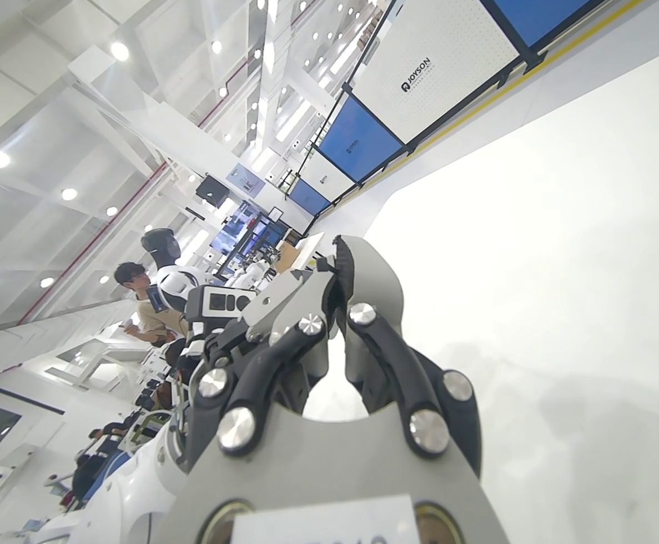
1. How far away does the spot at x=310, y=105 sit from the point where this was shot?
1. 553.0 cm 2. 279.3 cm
1. 553.0 cm
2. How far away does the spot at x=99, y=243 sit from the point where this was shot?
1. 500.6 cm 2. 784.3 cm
1. 500.6 cm
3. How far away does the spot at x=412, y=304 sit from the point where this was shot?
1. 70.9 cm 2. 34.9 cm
2. 34.9 cm
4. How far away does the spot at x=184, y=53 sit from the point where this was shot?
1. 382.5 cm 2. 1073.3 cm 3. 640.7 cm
1. 382.5 cm
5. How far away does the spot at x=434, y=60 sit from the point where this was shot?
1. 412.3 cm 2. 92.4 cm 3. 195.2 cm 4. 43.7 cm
3. 195.2 cm
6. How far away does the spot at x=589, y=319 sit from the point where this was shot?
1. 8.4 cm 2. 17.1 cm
2. 17.1 cm
